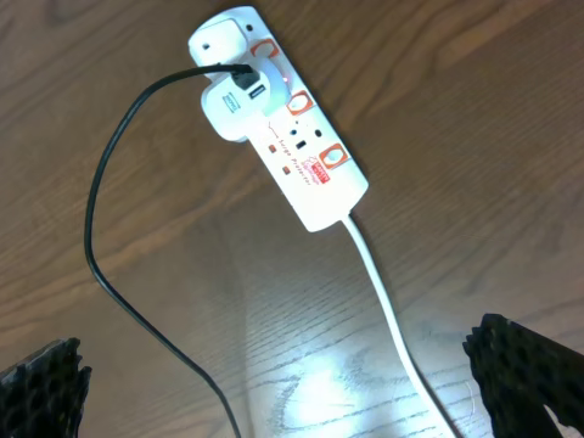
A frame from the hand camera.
(1) Say the depth of the socket @ 290,135.
Solution: Roughly 337 mm
(2) Depth of pixel 408,97 from the viewer?
Solution: Roughly 350 mm
(3) Check if pixel 43,107 is closer to camera than pixel 32,408. Yes or no?
Solution: No
(4) Between the table @ 284,389 and pixel 257,86, which is at greater depth?
Solution: The table @ 284,389
(5) I need to know: is pixel 256,399 over 600 mm from the camera? Yes or no?
Solution: No
(6) Let me know whether pixel 223,358 is farther from the camera than 190 mm. Yes or no?
Solution: Yes
(7) What's the camera's distance to pixel 492,169?
Solution: Roughly 347 mm
